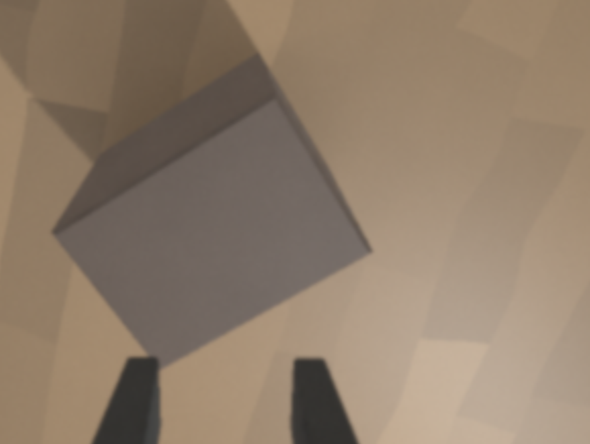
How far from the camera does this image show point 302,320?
0.847 ft

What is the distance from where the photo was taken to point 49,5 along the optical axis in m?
0.206

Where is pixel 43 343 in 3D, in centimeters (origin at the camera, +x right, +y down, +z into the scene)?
(-9.9, 4.8, 25.0)

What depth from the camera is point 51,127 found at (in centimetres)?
22.0

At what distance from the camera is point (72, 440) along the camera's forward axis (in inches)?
10.55

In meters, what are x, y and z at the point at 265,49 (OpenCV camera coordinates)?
(-0.010, -0.057, 0.219)

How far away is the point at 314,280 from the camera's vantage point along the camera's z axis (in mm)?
169

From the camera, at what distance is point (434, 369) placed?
0.894 ft

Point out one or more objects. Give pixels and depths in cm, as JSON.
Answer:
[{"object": "block", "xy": [210, 216], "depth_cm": 15.9}]

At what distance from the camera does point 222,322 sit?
0.170 metres

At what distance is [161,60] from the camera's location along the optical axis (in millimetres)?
216
